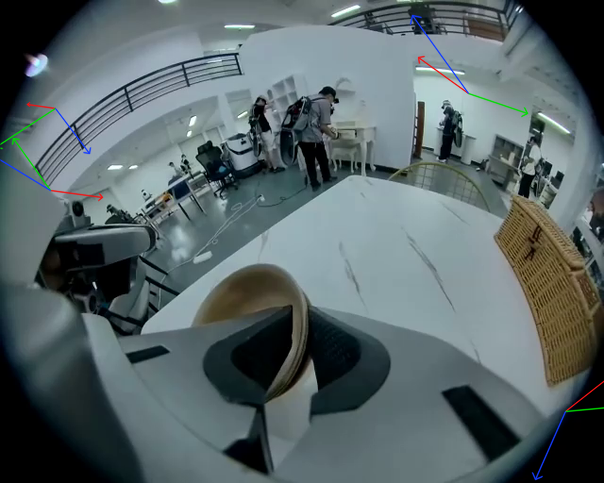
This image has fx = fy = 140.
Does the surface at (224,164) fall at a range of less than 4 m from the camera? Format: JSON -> {"result": true}
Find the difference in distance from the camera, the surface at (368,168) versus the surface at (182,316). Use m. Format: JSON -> {"result_m": 2.08}
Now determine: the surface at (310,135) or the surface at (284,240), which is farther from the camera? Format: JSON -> {"result": "surface at (310,135)"}
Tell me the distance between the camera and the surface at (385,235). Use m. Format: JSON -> {"result_m": 0.23}
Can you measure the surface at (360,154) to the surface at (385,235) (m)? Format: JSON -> {"result_m": 2.36}
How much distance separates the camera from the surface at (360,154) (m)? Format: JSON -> {"result_m": 2.00}
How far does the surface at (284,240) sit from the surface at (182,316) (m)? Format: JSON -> {"result_m": 0.22}
